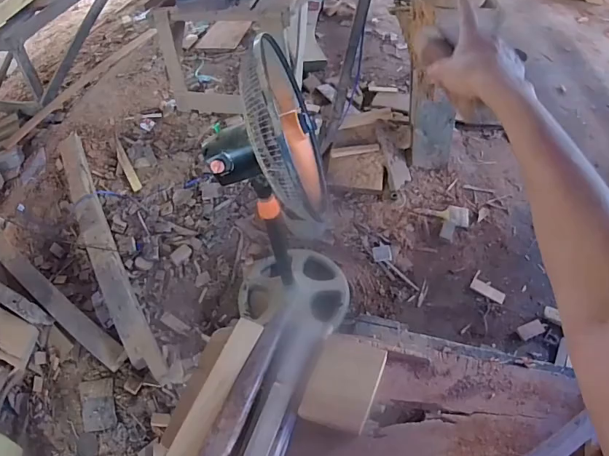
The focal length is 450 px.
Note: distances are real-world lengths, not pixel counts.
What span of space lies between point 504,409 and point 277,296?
93.1 cm

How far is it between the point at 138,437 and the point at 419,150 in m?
1.534

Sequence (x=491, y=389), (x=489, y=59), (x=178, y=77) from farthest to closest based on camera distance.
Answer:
(x=178, y=77)
(x=491, y=389)
(x=489, y=59)

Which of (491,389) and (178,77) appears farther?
(178,77)

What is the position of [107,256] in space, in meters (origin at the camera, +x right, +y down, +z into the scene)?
(-0.792, 0.108, 1.671)

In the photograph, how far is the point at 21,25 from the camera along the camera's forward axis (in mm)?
1869

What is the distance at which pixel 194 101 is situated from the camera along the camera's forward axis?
2193 millimetres

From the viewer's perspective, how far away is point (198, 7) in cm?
159.6

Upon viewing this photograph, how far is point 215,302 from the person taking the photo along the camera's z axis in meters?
1.634

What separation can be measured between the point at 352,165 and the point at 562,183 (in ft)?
5.087

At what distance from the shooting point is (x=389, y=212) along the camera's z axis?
1.723 meters

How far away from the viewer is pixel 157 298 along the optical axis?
66.39 inches

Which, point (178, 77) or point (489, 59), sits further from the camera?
point (178, 77)

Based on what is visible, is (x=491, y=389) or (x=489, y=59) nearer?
(x=489, y=59)

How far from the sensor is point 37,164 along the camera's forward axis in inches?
81.77

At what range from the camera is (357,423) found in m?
0.671

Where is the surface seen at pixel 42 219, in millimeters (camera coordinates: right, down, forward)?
(-1275, -47, 1908)

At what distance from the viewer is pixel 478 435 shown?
2.092 feet

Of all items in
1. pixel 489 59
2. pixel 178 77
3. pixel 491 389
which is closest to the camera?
pixel 489 59

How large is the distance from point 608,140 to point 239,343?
211.3cm

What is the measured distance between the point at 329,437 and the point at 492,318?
0.952 metres

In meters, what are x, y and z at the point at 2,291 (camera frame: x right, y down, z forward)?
(-1.289, 0.256, 1.571)

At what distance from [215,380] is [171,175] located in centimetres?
142.8
